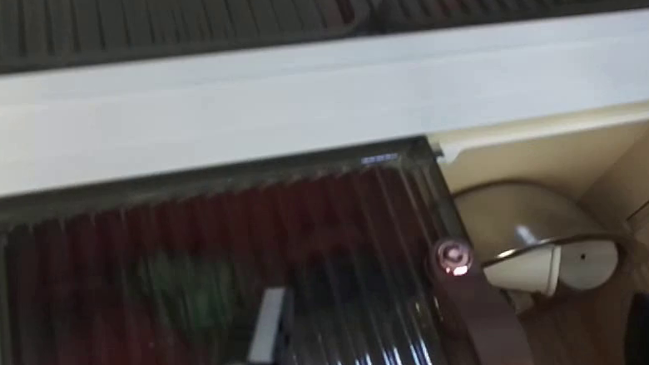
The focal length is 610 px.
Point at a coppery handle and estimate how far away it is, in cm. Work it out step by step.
Location: (491, 357)
Opposite edges: (450, 361), (524, 334)
Span in the image = sqrt((524 - 450)^2 + (361 - 334)^2) = 79 px
Real span: about 3.0 cm
Distance from the camera = focal length * real span / span in the image = 610 * 3.0 / 79 = 23.2 cm
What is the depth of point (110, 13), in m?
0.307
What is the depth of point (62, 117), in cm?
27.2
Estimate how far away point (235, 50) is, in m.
0.304
